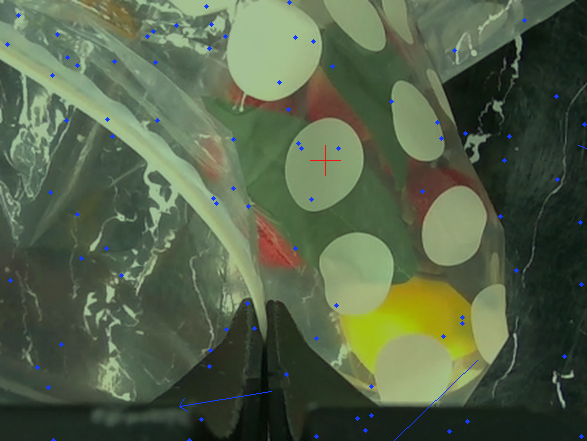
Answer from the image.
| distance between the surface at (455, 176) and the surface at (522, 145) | 4.1 inches. |
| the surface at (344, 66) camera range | 7.0 inches. |
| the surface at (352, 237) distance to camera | 6.9 inches. |
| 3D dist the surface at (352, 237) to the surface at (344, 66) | 2.2 inches. |
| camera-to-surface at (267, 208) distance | 6.4 inches. |
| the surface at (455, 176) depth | 7.7 inches. |
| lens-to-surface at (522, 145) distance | 11.0 inches. |
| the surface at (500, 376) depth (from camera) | 12.4 inches. |
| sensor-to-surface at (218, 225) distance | 4.8 inches. |
